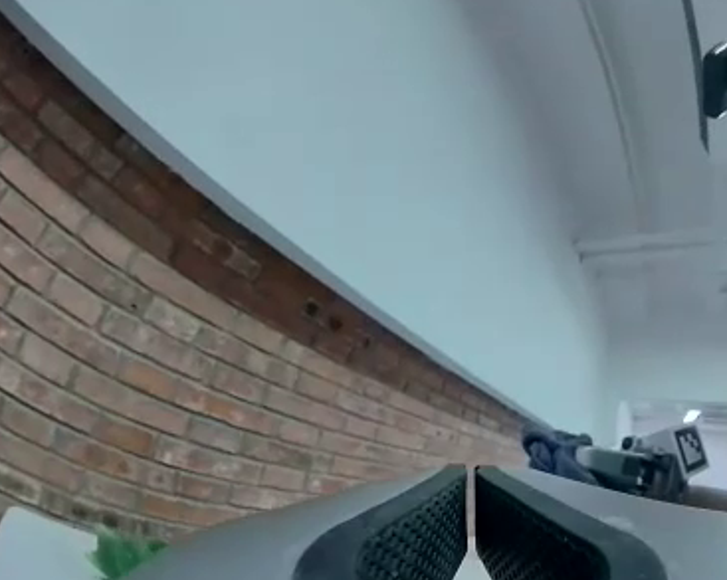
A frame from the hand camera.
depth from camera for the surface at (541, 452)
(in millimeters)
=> ~244 millimeters
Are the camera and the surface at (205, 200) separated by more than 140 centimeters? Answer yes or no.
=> no
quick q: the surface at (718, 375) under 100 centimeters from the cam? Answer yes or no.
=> no
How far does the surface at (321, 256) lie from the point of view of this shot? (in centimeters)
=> ~68.4 centimeters
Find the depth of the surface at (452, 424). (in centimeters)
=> ~111.2 centimeters
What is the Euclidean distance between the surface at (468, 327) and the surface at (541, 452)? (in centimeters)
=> ~77.3 centimeters
